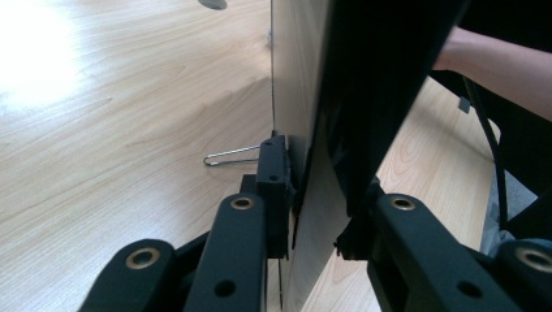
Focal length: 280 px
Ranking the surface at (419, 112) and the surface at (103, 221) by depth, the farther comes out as the surface at (419, 112).
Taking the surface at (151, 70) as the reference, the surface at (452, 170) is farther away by seven centimetres.
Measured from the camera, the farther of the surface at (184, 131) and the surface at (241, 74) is the surface at (241, 74).
